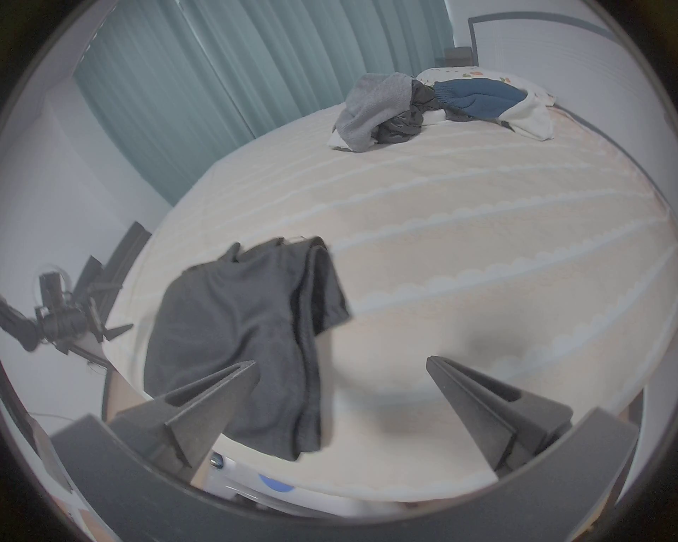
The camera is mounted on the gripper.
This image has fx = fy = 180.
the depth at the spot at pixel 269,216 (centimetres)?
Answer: Around 29.5 cm
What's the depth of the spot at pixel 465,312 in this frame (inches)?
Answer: Around 4.9 in
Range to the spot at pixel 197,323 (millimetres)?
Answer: Around 195 mm
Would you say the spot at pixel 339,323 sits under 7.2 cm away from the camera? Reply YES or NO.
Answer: NO
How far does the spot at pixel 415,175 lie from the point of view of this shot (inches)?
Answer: Around 9.1 in
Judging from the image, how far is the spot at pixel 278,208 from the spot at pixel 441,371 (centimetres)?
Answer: Around 31.6 cm
